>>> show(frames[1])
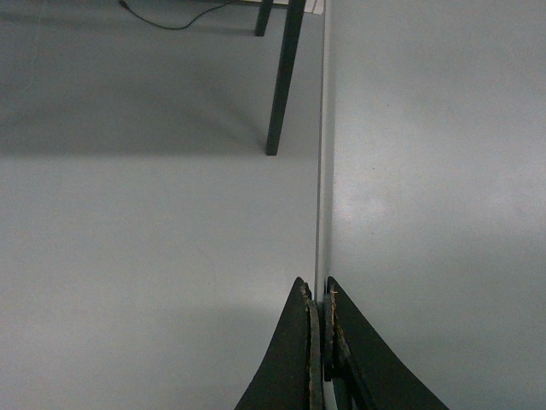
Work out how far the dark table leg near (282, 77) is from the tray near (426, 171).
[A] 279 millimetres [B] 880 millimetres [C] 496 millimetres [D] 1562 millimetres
B

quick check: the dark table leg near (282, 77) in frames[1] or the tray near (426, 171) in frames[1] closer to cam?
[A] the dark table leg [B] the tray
B

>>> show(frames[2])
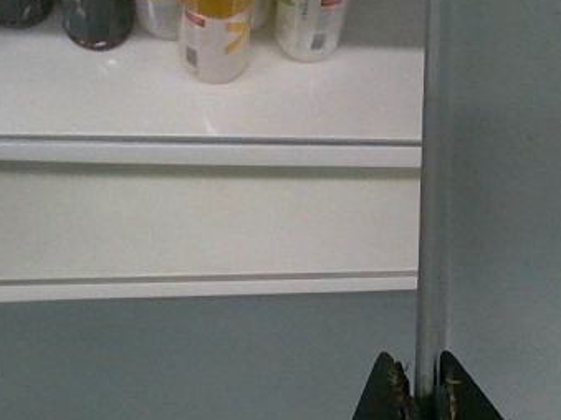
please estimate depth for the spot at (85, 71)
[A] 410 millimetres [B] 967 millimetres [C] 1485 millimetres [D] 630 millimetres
D

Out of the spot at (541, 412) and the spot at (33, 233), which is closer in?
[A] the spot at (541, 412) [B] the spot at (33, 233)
A

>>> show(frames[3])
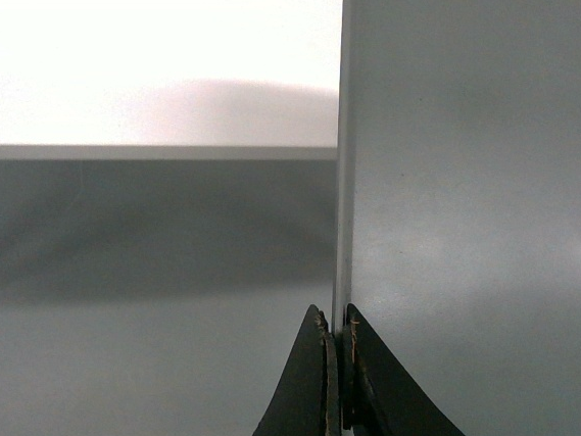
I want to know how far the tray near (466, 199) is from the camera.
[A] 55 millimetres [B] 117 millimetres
B

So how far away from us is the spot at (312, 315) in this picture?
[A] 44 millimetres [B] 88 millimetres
B

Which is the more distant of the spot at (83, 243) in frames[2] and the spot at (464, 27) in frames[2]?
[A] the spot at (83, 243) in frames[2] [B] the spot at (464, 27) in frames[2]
A

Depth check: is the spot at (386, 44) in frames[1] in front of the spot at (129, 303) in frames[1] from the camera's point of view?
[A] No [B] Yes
B

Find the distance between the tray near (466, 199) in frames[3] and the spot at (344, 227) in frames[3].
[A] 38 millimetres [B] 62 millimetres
A

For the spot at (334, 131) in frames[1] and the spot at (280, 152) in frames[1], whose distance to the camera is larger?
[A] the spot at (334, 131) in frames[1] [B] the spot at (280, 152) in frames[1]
B

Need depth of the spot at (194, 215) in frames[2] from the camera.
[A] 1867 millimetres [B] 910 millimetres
B

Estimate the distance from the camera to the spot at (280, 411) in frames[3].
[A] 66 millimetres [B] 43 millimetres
A

